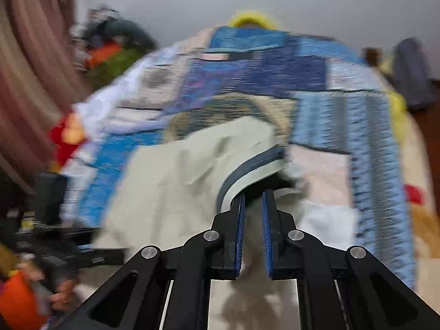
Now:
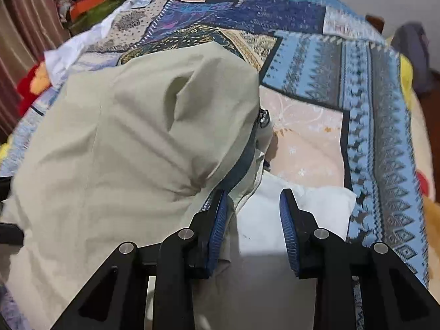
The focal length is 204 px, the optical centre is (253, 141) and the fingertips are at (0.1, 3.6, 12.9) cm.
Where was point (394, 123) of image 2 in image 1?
[386, 155]
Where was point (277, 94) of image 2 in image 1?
[303, 148]
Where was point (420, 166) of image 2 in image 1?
[411, 181]
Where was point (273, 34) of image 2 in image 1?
[294, 97]
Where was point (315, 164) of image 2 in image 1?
[332, 193]
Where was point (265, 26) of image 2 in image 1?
[285, 89]
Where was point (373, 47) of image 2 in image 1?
[369, 96]
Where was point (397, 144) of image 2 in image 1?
[388, 171]
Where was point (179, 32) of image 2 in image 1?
[219, 100]
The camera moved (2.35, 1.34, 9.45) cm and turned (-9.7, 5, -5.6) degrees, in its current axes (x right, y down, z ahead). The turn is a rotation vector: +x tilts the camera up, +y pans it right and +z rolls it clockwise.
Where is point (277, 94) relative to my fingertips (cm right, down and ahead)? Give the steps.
Same point in image 1: (303, 148)
Lens distortion: too large to triangulate
Estimated depth ≈ 19.6 cm
Right of the camera ≈ 2.3 cm
Down from the camera ≈ -4.7 cm
Offset = (right, down, depth) − fingertips = (2.3, -4.7, 19.6) − (0.1, 3.6, 12.9) = (2.2, -8.3, 6.7) cm
If I closed now, would that point be between the fingertips? no
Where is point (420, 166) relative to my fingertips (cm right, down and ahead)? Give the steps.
Same point in image 1: (411, 181)
Lens distortion: too large to triangulate
Estimated depth ≈ 20.3 cm
Right of the camera ≈ 22.2 cm
Down from the camera ≈ 3.3 cm
Offset = (right, down, depth) − fingertips = (22.2, 3.3, 20.3) − (0.1, 3.6, 12.9) = (22.1, -0.3, 7.4) cm
If I closed now, would that point be between the fingertips? no
